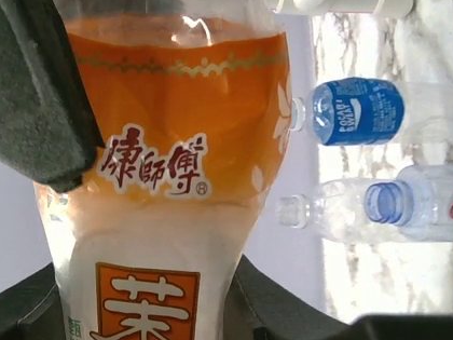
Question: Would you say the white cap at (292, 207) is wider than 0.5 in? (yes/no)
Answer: Yes.

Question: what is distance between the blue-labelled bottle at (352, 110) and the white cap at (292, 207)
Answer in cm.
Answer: 10.6 cm.

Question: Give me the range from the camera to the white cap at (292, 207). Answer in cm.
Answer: 39.0 cm.

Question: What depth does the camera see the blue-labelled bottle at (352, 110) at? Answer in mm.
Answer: 392 mm.

